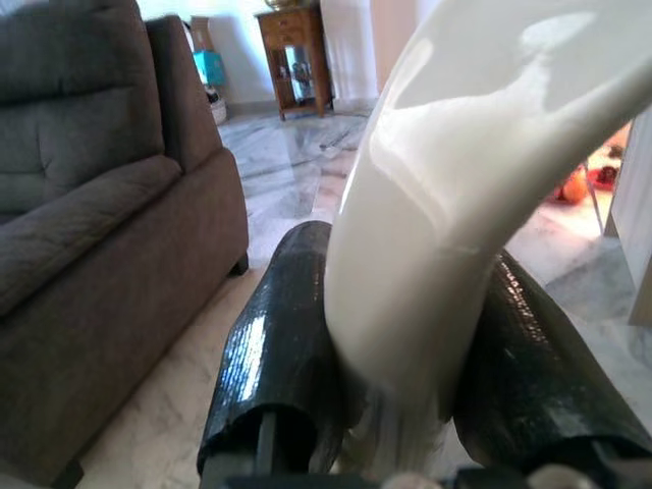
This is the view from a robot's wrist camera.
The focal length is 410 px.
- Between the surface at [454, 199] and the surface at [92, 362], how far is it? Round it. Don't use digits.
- one hundred one centimetres
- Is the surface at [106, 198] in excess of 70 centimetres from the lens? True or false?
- true
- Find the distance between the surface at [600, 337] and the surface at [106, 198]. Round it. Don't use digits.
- one hundred twenty-two centimetres
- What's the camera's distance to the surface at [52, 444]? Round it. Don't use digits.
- eighty-five centimetres
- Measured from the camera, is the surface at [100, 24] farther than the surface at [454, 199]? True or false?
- true
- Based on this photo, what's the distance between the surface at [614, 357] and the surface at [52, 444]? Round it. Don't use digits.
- one hundred twenty-six centimetres
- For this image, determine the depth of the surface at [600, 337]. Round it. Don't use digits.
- one hundred one centimetres
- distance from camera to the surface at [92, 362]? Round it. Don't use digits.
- eighty-nine centimetres
